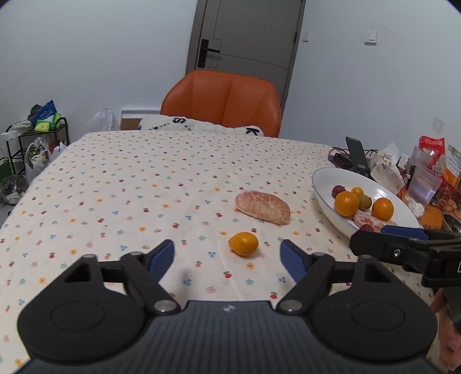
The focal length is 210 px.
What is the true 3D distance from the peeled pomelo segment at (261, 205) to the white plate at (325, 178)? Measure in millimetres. 145 millimetres
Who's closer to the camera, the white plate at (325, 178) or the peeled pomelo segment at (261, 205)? The peeled pomelo segment is closest.
